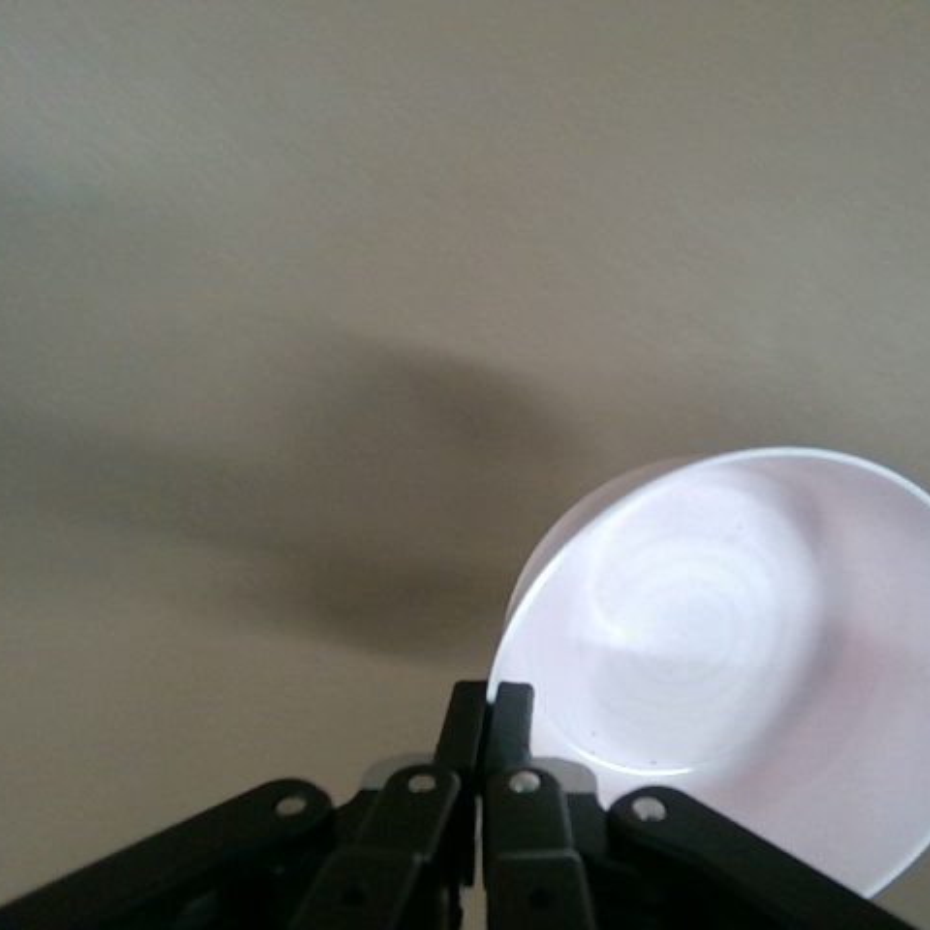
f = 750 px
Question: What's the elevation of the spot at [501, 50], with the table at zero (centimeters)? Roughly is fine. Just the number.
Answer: 0

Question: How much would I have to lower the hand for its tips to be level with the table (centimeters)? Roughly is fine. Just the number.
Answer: 13

